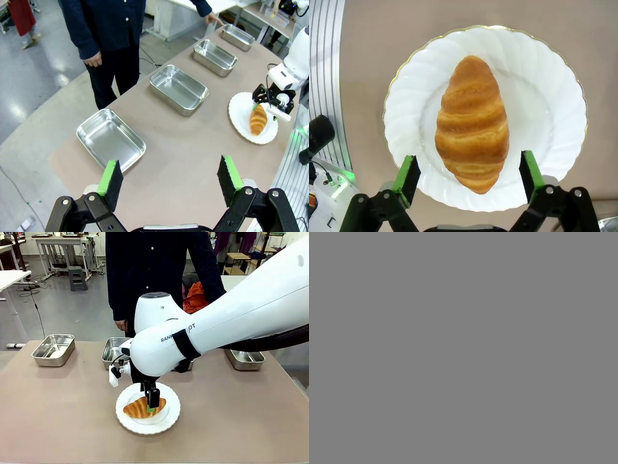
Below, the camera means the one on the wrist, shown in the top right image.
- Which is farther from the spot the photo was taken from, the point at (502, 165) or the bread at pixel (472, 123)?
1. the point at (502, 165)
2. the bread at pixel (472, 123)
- 1
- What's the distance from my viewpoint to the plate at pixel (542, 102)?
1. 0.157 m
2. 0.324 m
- 1
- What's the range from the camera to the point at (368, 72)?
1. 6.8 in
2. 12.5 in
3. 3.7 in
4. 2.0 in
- 1
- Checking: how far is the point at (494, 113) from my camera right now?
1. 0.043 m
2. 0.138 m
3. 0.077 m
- 2
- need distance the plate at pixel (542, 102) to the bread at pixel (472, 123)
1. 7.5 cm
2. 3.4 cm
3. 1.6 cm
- 1
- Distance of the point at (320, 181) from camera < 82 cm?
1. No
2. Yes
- 2
